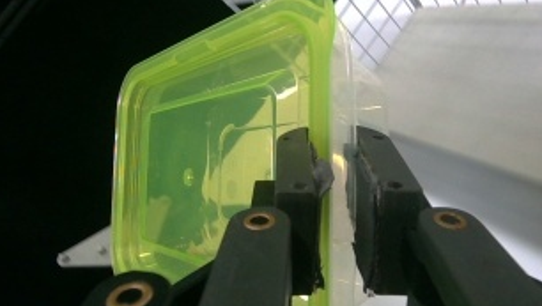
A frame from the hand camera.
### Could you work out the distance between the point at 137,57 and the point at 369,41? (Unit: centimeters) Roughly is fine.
approximately 82 centimetres

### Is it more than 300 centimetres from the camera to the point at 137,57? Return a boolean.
false

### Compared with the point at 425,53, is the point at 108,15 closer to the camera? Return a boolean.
false

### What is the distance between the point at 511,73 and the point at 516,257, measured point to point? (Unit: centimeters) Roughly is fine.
approximately 15 centimetres

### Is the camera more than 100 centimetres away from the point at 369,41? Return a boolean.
false

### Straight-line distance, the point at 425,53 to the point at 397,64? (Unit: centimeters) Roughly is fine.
approximately 3 centimetres

